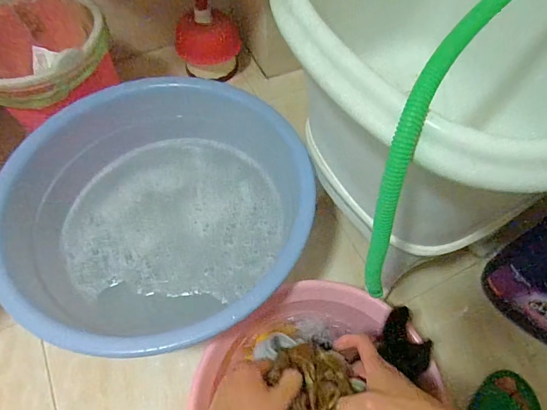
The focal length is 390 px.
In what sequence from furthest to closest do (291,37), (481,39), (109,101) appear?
(109,101), (481,39), (291,37)

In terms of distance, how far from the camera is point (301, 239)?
0.593 metres

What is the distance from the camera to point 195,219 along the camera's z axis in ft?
2.469

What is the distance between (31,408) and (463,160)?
2.465 ft

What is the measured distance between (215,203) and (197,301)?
0.642 ft

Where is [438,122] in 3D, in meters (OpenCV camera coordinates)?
(0.134, -0.067, 0.306)

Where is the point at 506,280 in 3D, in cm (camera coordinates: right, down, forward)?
(39.8, 13.0, 64.1)

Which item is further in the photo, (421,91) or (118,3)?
(118,3)

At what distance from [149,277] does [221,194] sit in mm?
205

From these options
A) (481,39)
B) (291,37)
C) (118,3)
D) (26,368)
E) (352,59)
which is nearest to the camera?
(352,59)

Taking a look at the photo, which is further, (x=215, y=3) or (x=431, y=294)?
(x=215, y=3)

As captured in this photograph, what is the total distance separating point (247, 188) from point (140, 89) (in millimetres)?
286

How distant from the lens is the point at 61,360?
689 mm

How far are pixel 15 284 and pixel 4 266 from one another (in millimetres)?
30

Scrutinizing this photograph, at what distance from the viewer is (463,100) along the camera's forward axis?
61.8cm

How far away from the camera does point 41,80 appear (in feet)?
2.253

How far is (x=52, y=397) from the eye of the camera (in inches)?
26.24

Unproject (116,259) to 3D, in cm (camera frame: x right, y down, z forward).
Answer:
(-28.0, 9.8, 71.3)

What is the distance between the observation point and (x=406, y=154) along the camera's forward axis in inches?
12.08

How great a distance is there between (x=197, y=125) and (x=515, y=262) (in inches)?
25.70

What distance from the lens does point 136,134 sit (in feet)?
2.686

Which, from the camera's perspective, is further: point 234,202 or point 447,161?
point 234,202

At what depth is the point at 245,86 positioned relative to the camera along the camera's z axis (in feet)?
3.477
